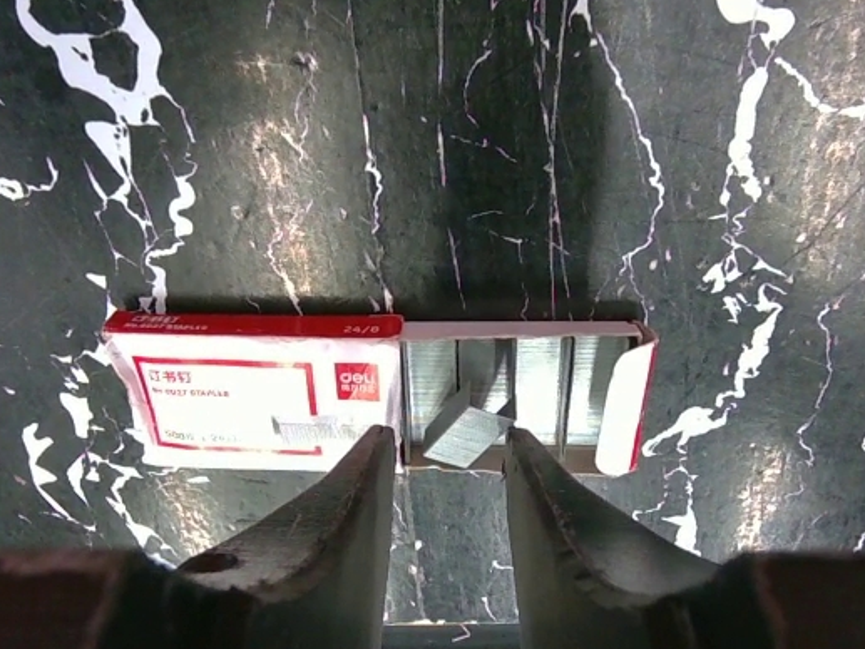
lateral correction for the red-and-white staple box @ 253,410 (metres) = left: 0.047
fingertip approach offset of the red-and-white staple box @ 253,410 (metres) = 0.011
